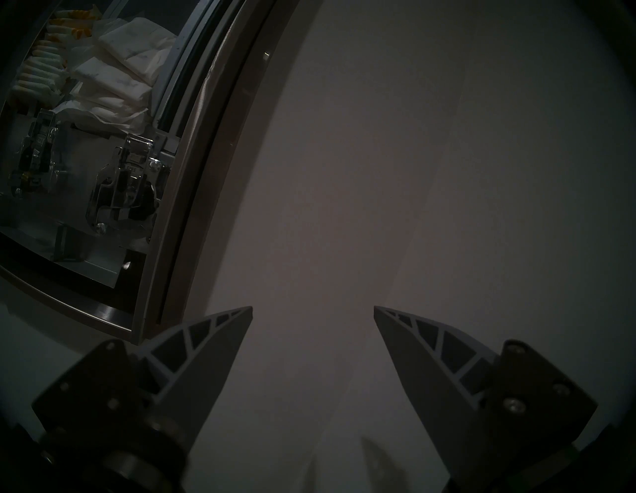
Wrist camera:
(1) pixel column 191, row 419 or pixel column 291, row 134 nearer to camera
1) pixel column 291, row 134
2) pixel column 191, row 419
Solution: 2
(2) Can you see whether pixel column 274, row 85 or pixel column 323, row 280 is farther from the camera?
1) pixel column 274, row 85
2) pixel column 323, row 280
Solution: 2
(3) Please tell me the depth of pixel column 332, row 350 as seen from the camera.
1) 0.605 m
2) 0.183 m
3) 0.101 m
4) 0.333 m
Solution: 4
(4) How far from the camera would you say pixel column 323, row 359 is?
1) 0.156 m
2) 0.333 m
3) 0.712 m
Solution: 2
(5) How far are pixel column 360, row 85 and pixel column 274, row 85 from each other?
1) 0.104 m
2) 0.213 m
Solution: 1
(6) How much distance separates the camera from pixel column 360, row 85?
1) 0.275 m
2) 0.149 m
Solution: 1
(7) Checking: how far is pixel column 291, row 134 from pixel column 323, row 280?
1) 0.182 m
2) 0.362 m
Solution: 1
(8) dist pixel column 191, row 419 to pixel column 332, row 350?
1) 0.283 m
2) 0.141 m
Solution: 1
